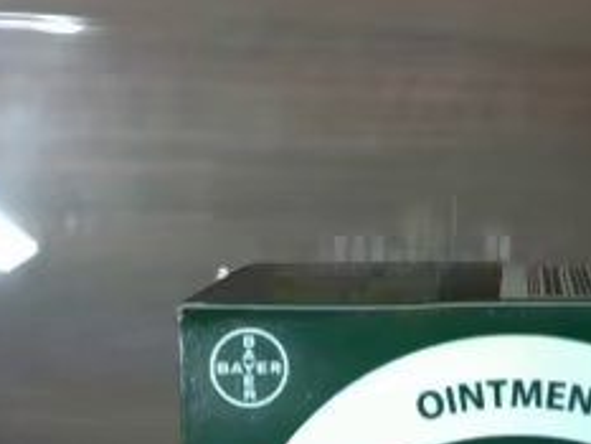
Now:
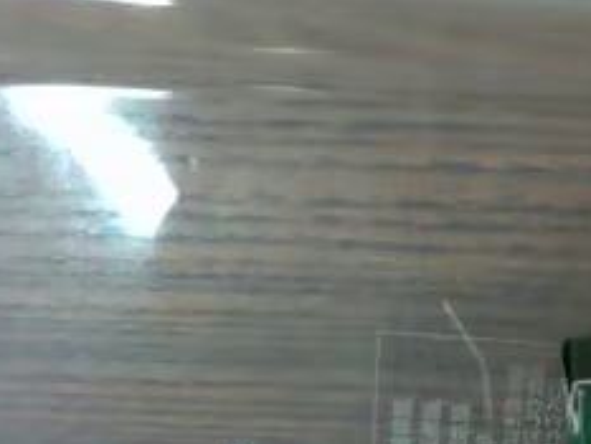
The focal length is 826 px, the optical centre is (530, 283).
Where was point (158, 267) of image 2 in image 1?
[172, 145]
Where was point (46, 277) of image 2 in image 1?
[95, 154]
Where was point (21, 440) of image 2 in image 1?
[73, 269]
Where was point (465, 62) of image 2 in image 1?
[376, 9]
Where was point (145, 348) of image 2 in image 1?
[163, 202]
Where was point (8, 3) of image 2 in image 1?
out of view
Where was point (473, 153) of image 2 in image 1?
[382, 68]
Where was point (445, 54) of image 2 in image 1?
[363, 4]
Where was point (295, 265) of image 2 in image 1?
[266, 142]
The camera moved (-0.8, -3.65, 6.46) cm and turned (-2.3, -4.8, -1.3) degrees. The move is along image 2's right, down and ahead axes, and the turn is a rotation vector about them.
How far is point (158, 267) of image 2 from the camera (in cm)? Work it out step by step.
In image 1: (172, 145)
Lens distortion: small
Corrected for the turn = (172, 145) rotated by (2.3, 4.8, 1.3) degrees = (253, 108)
Parallax in y = 108 - 267 = -159 px
Pixels from centre = 108 - 283 = -175 px
Depth = (focal length · move down - pixels from centre · move ahead) / parallax = (826 · (-3.65) - (-175) · 6.46) / (-159) = (-3014.9 - (-1130.5)) / (-159) = -1884.4 / (-159) = 11.9 cm
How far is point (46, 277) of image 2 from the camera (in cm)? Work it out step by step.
In image 1: (95, 154)
Lens distortion: small
Corrected for the turn = (95, 154) rotated by (2.3, 4.8, 1.3) degrees = (180, 117)
Parallax in y = 117 - 277 = -160 px
Pixels from centre = 117 - 283 = -166 px
Depth = (focal length · move down - pixels from centre · move ahead) / parallax = (826 · (-3.65) - (-166) · 6.46) / (-160) = (-3014.9 - (-1072.36)) / (-160) = -1942.54 / (-160) = 12.1 cm
